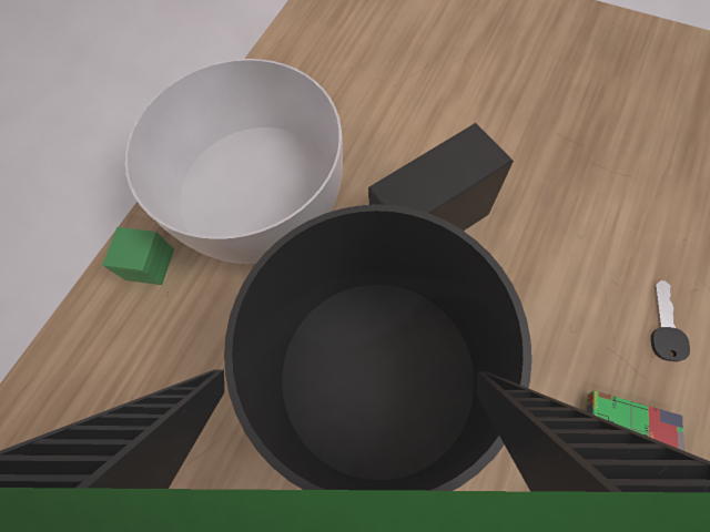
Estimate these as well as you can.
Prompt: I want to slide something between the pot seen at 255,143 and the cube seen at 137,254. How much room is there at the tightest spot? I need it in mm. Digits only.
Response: 7

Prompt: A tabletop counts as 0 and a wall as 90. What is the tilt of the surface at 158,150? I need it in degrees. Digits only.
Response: 83

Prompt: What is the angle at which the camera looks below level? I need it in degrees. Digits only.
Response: 68

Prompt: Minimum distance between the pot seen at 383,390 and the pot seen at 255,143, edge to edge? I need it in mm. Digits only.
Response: 28

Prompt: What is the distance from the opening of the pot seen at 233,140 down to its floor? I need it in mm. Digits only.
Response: 55

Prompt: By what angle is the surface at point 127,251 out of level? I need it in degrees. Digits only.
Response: 0

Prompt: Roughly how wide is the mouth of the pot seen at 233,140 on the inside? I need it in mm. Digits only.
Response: 126

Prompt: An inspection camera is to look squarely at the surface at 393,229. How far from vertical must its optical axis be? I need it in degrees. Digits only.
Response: 90

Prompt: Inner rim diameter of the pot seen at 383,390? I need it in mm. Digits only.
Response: 114

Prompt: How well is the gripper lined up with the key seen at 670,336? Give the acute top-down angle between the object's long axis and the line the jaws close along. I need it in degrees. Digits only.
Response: 83

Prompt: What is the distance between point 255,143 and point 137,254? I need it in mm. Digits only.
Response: 118

